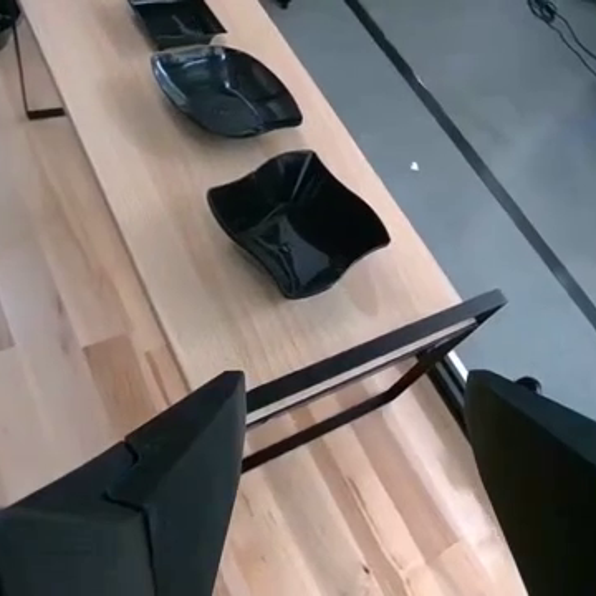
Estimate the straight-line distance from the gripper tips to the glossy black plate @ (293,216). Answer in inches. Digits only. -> 9.9
